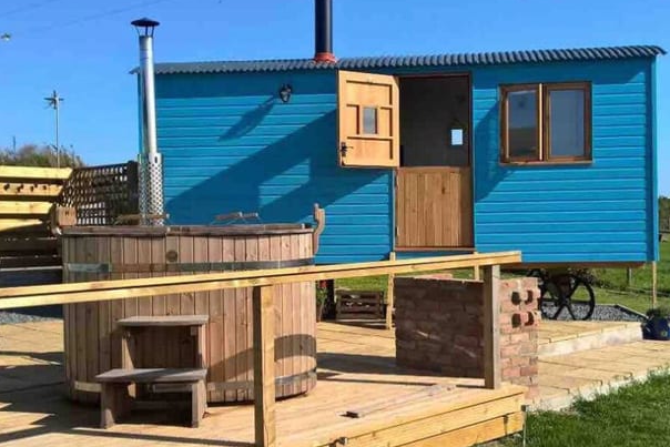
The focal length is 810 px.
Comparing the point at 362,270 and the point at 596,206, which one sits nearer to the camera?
the point at 362,270

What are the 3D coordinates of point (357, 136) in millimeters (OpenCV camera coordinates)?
(246, -943, 8856)

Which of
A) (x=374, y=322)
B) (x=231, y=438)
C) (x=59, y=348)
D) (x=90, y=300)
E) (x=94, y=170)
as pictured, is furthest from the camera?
(x=94, y=170)

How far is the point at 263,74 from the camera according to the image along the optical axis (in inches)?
365

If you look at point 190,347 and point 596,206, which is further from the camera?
point 596,206

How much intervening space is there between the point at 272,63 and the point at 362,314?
3030 mm

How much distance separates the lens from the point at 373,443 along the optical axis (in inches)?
167

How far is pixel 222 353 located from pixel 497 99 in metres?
5.66

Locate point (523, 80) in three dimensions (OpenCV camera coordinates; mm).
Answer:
(2090, -1594, 9118)

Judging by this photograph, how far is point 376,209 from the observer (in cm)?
926

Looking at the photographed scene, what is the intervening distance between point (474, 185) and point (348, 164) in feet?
5.00

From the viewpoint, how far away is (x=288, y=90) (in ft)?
30.3

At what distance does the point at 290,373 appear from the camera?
189 inches

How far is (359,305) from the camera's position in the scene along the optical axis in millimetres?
8868

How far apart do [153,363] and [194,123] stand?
539 centimetres

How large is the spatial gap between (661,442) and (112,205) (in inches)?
284

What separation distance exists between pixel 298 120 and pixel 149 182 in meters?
2.10

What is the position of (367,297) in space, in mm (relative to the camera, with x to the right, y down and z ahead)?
(353, 806, 8863)

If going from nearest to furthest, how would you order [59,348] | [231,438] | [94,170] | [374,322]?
[231,438], [59,348], [374,322], [94,170]

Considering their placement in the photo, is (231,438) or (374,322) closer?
(231,438)

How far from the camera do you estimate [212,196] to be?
941 centimetres

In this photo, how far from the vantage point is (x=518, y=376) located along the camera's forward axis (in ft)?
18.3

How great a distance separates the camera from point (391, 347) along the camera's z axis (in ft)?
23.2
